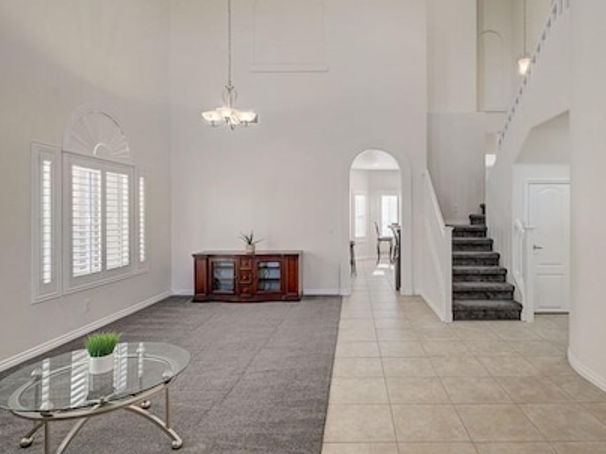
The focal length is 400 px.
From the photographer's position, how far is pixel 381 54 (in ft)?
23.0

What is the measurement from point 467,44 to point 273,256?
5.98 metres

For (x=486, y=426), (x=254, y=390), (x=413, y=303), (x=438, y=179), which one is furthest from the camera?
(x=438, y=179)

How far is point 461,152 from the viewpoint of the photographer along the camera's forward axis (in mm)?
7968

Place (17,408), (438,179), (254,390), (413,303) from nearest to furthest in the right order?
(17,408) < (254,390) < (413,303) < (438,179)

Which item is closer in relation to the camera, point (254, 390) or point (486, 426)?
point (486, 426)

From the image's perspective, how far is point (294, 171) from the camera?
7255mm

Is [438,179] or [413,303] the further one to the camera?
[438,179]

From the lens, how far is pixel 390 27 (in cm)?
698

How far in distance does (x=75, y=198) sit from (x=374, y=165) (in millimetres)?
8823

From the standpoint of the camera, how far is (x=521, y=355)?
12.8ft

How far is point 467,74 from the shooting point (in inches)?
315

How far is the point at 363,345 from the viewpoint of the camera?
14.7 ft

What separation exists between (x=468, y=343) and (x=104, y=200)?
4.84 meters

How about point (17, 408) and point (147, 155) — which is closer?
point (17, 408)

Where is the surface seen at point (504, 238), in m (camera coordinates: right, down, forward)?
(3.13, 0.19, 5.82)

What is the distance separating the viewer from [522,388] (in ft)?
10.4

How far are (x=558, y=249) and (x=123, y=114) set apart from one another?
651 cm

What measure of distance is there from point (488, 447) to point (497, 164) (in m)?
4.80

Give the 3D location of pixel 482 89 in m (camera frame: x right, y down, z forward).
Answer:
(4.15, -3.18, 8.75)

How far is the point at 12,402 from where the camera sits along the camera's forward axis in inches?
90.4

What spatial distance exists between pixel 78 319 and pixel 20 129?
2207mm

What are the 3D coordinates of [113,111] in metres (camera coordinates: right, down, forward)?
(-2.49, -1.55, 5.76)
